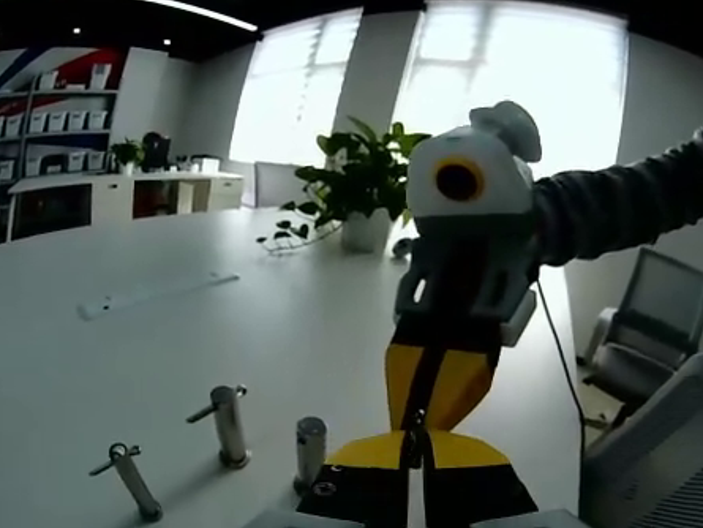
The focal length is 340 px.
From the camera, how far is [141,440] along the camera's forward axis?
0.680ft

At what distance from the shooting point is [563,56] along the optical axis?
6.156ft

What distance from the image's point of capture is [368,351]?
16.14 inches

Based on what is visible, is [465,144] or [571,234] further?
[571,234]

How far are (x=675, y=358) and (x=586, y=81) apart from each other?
81.37 inches

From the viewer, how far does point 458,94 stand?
2405 millimetres

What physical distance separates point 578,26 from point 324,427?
3145mm

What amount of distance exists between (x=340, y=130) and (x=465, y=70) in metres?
1.228

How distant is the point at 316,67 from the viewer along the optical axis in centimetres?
323.0

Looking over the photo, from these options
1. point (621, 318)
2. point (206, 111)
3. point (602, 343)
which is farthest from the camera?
point (206, 111)

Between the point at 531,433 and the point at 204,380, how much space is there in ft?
1.116

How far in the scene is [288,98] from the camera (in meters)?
3.480

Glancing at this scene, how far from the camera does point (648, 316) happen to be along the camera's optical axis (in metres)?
1.152

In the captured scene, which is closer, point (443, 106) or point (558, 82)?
point (558, 82)

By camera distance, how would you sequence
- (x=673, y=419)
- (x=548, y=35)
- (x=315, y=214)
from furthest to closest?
(x=548, y=35) → (x=315, y=214) → (x=673, y=419)

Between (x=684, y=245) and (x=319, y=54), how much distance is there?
3.893 meters

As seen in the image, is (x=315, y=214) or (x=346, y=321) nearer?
(x=346, y=321)

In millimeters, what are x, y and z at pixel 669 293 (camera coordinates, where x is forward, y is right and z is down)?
(1120, 1585, 120)

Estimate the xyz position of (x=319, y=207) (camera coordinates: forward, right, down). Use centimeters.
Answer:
(83.4, -8.1, -14.0)

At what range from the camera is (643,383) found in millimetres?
887

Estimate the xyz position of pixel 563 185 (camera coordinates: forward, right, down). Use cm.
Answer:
(22.5, 16.7, -6.7)

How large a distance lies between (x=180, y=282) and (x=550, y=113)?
259.7 centimetres

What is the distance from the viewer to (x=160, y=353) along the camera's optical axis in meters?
0.328
